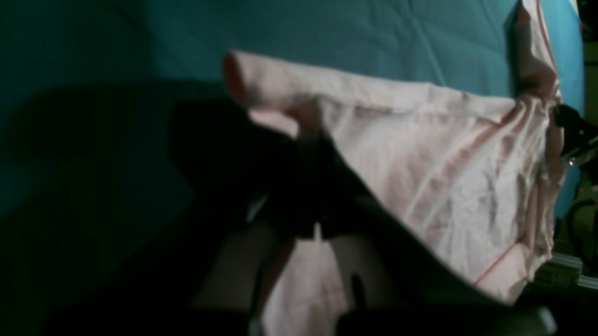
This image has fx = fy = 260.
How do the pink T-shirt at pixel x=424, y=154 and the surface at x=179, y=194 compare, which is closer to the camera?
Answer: The surface at x=179, y=194.
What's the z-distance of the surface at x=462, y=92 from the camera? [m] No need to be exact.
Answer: Approx. 0.25 meters.
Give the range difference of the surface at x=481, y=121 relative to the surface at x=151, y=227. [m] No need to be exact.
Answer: Approx. 0.17 meters.
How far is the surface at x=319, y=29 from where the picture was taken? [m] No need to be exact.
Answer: Approx. 0.15 meters.
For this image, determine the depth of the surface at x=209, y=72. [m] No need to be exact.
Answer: Approx. 0.12 meters.
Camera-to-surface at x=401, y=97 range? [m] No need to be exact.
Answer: Approx. 0.18 meters.
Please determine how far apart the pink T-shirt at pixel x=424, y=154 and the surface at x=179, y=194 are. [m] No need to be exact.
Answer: Approx. 0.19 meters.
